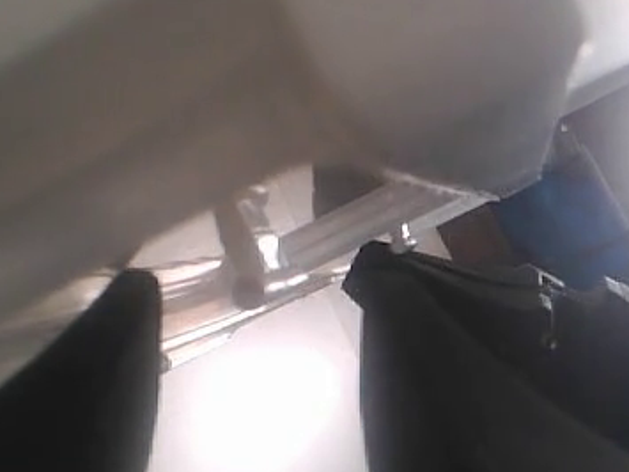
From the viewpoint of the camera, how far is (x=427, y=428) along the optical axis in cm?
9.1

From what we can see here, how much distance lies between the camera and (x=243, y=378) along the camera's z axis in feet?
1.979

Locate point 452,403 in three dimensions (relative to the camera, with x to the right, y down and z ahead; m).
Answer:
(0.013, 0.016, 0.086)

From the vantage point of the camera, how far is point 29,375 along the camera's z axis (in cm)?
8.5

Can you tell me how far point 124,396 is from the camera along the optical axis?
0.097m

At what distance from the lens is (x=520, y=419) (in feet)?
0.272

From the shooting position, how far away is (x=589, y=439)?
0.081 metres

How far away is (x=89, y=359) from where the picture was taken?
9.0 centimetres

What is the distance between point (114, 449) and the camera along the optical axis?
0.095m

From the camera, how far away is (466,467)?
77mm

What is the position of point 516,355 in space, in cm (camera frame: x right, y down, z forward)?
(7.2, 4.2, 32.4)

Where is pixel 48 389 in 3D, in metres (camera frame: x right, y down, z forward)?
(-0.025, 0.014, 0.084)
